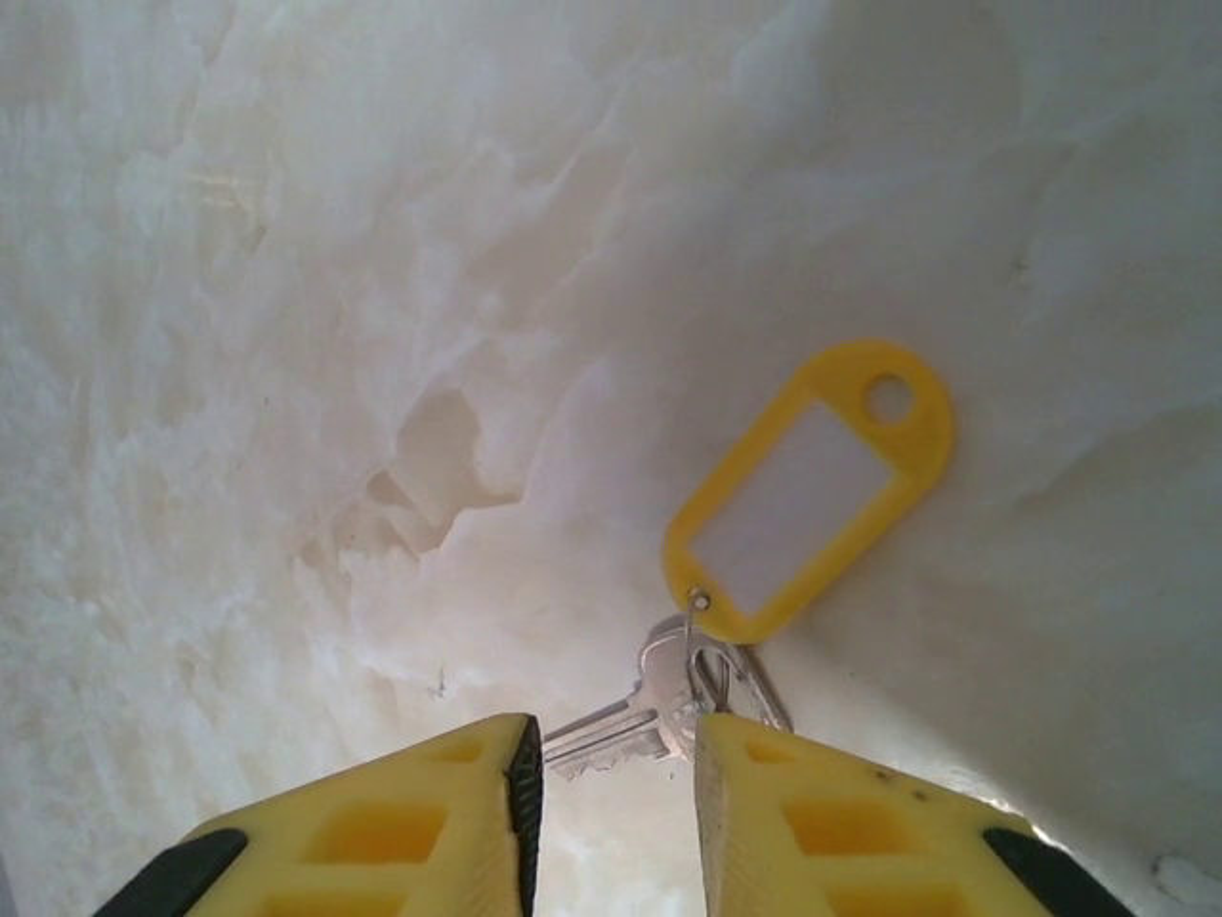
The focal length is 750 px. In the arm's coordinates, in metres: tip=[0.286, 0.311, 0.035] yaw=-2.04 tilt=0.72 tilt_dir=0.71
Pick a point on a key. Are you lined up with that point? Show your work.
Key: pixel (648, 713)
Where the gripper would land if lowered straight down: (725, 672)
Offset right in the picture ≈ -0.014 m
Offset up in the picture ≈ -0.012 m
Picture right, in the arm's axes = (cos(yaw), sin(yaw)) = (cos(-2.04), sin(-2.04)) = (-0.452, -0.892)
Picture up, in the arm's axes = (-sin(yaw), cos(yaw)) = (0.892, -0.452)
Move = offset right × picture right + offset up × picture up = -0.014 × (-0.452, -0.892) + (-0.012) × (0.892, -0.452) = (-0.004, 0.018) m
New position = tip + move = (0.286, 0.311) + (-0.004, 0.018) = (0.282, 0.329) m
Distance to move = √((-0.004)² + 0.018²) = 0.018 m
Lined up (within 0.02 m)? 0.018 < 0.02, so yes
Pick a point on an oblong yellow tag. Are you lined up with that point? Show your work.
Oblong yellow tag: pixel (812, 488)
Where the gripper would land if lowered straight down: (725, 672)
Offset right in the picture ≈ 0.013 m
Offset up in the picture ≈ 0.030 m
Picture right, in the arm's axes = (cos(yaw), sin(yaw)) = (cos(-2.04), sin(-2.04)) = (-0.452, -0.892)
Picture up, in the arm's axes = (-sin(yaw), cos(yaw)) = (0.892, -0.452)
Move = offset right × picture right + offset up × picture up = 0.013 × (-0.452, -0.892) + 0.030 × (0.892, -0.452) = (0.021, -0.025) m
New position = tip + move = (0.286, 0.311) + (0.021, -0.025) = (0.307, 0.286) m
Distance to move = √(0.021² + (-0.025)²) = 0.033 m
Lined up (within 0.02 m)? 0.033 ≥ 0.02, so no
